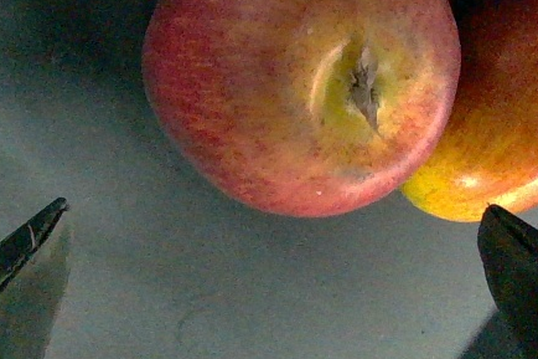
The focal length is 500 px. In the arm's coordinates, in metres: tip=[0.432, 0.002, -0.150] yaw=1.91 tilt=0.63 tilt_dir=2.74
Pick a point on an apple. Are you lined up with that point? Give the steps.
Apple: pixel (303, 59)
Spot straight below the gripper: (245, 204)
Offset right in the image ≈ 0.003 m
Offset up in the image ≈ 0.032 m
Image right, in the arm's axes = (cos(yaw), sin(yaw)) = (cos(1.91), sin(1.91)) = (-0.333, 0.943)
Image up, in the arm's axes = (-sin(yaw), cos(yaw)) = (-0.943, -0.333)
Move = offset right × image right + offset up × image up = 0.003 × (-0.333, 0.943) + 0.032 × (-0.943, -0.333) = (-0.031, -0.008) m
Target = tip + move = (0.432, 0.002) + (-0.031, -0.008) = (0.401, -0.006) m
Length of the move = √((-0.031)² + (-0.008)²) = 0.032 m
Lined up (within 0.02 m)? 0.032 ≥ 0.02, so no
